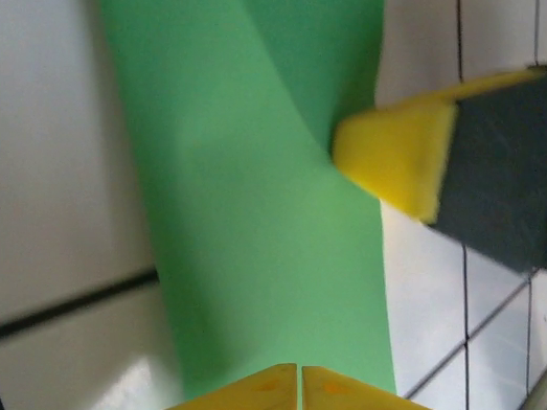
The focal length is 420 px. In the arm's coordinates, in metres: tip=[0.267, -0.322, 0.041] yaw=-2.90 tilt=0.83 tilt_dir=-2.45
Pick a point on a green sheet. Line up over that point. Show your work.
Green sheet: at (238, 74)
Going straight down, the gripper lands at: (220, 346)
Offset right in the image ~ 0.007 m
Offset up in the image ~ 0.074 m
Image right, in the arm's axes = (cos(yaw), sin(yaw)) = (cos(-2.90), sin(-2.90)) = (-0.971, -0.239)
Image up, in the arm's axes = (-sin(yaw), cos(yaw)) = (0.239, -0.971)
Move = offset right * image right + offset up * image up = 0.007 * (-0.971, -0.239) + 0.074 * (0.239, -0.971) = (0.011, -0.074) m
Goal = tip + move = (0.267, -0.322) + (0.011, -0.074) = (0.278, -0.396) m
Length of the move = sqrt(0.011**2 + (-0.074)**2) = 0.075 m
Lined up to begin with (within 0.02 m)? 0.075 >= 0.02, so no
